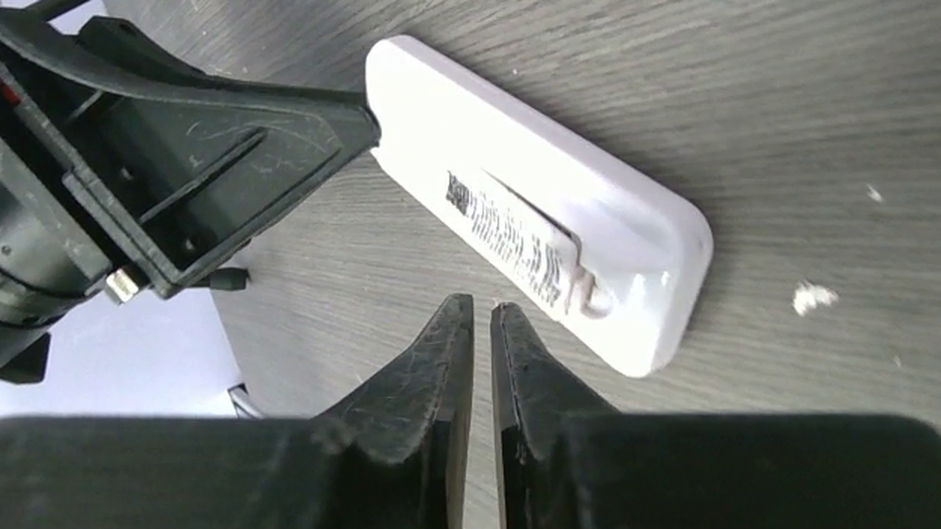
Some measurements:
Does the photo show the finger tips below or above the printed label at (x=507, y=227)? Below.
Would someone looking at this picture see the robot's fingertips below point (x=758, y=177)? Yes.
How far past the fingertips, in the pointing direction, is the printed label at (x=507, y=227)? Roughly 3.2 centimetres.
